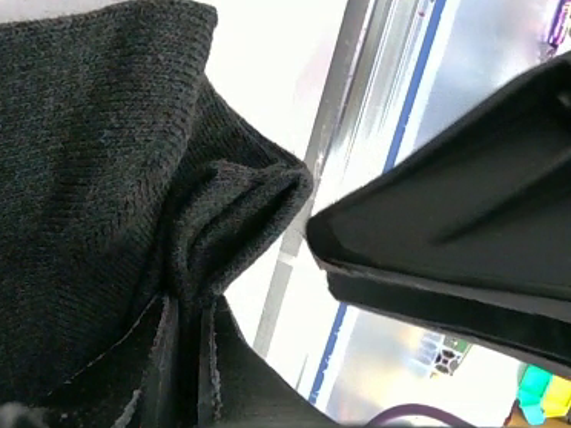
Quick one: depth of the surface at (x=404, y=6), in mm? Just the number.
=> 231
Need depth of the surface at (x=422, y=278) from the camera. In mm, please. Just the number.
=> 151
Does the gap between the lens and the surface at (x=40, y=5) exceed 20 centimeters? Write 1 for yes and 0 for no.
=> 0
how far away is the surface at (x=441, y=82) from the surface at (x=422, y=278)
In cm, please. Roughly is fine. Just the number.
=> 18
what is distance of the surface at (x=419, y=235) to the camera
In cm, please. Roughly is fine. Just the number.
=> 15
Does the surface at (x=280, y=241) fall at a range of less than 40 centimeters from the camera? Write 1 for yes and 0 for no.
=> 1
